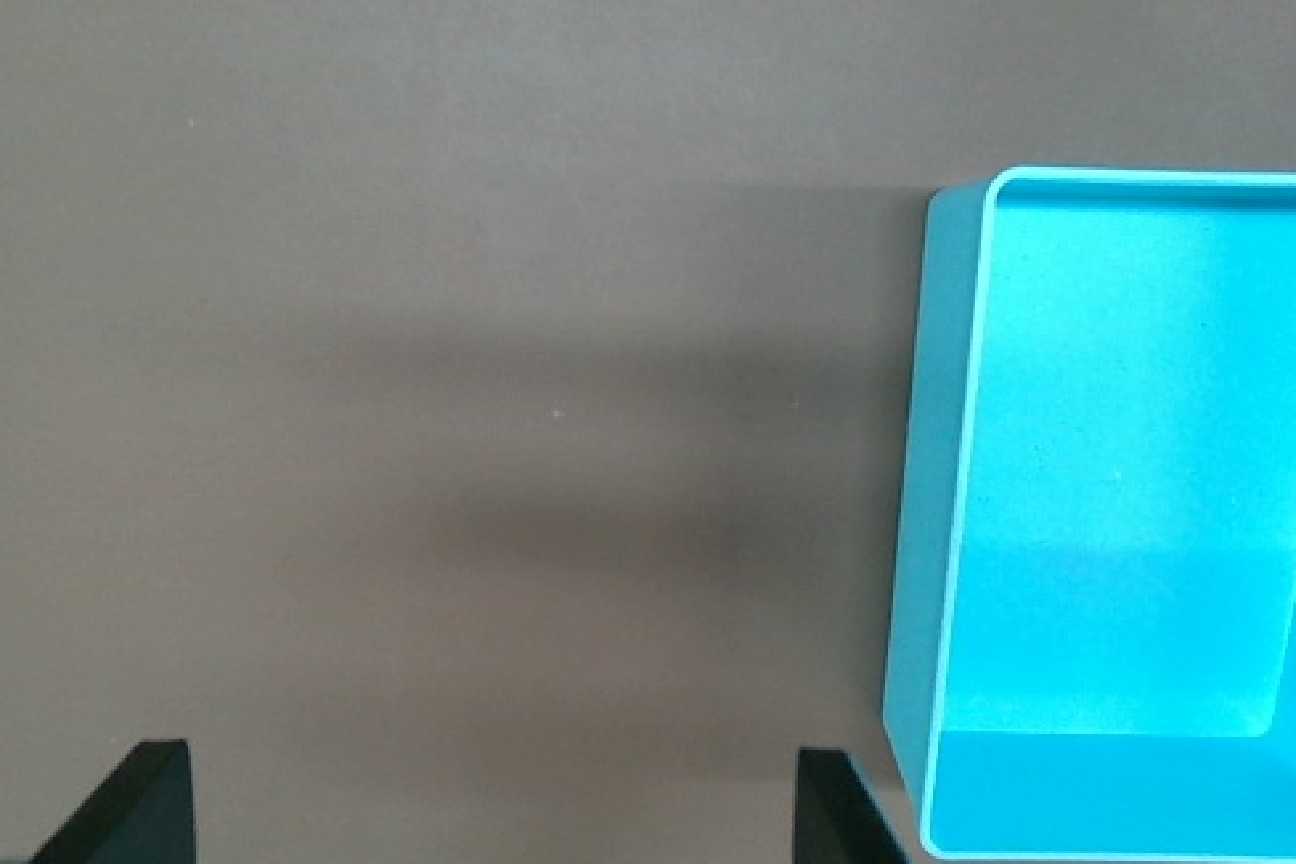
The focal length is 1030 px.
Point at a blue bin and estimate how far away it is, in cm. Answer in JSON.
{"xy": [1151, 637], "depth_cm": 56.3}
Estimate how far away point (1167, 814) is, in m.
0.504
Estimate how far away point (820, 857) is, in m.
0.132
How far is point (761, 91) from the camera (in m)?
0.511
